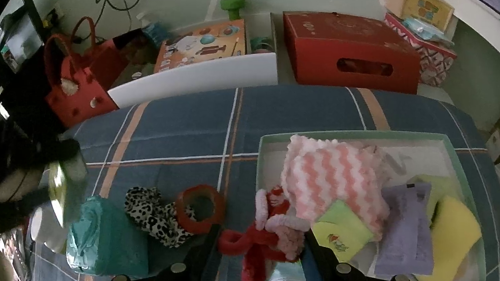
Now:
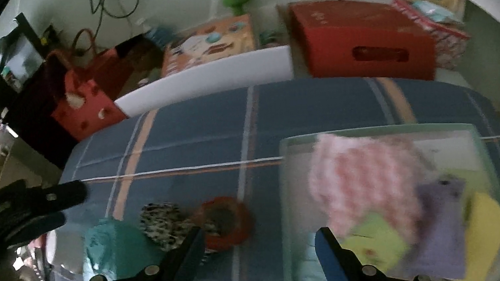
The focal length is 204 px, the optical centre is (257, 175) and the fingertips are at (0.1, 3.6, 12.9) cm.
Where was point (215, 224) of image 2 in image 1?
[193, 210]
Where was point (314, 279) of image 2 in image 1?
[284, 270]
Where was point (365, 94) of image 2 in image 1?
[344, 102]
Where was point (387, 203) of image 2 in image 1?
[351, 200]
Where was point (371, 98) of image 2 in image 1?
[349, 106]
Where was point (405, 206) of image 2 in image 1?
[368, 204]
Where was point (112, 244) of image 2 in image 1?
[97, 220]
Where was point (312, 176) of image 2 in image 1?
[283, 171]
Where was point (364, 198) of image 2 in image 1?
[328, 194]
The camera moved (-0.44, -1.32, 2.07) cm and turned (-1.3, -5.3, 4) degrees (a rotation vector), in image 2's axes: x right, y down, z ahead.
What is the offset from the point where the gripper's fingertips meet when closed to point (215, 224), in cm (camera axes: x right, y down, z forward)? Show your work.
Match in image 1: (193, 210)
Lens distortion: small
Without the rotation = (193, 210) rotated by (1.3, 5.3, -4) degrees = (216, 208)
Disparity in y = 208 - 224 = -16 px
Pixels from centre = 208 - 175 = 33 px
Depth = (focal length * move down - pixels from centre * move ahead) / disparity = (204 * (-1.32) - 33 * 2.07) / (-16) = (-269.28 - 68.31) / (-16) = -337.59 / (-16) = 21.1 cm
Right of the camera ~ -4.5 cm
Down from the camera ~ 5.2 cm
Offset = (right, down, depth) - fingertips = (-4.5, 5.2, 21.1) - (0.1, 3.6, 12.9) = (-4.6, 1.6, 8.2) cm
Between the fingers? no
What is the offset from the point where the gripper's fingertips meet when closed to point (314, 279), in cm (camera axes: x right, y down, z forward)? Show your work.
Match in image 1: (284, 270)
Lens distortion: too large to triangulate
Depth by eye ~ 14.7 cm
Right of the camera ~ 4.7 cm
Down from the camera ~ 8.5 cm
Offset = (right, down, depth) - fingertips = (4.7, 8.5, 14.7) - (0.1, 3.6, 12.9) = (4.6, 4.9, 1.8) cm
Between the fingers? no
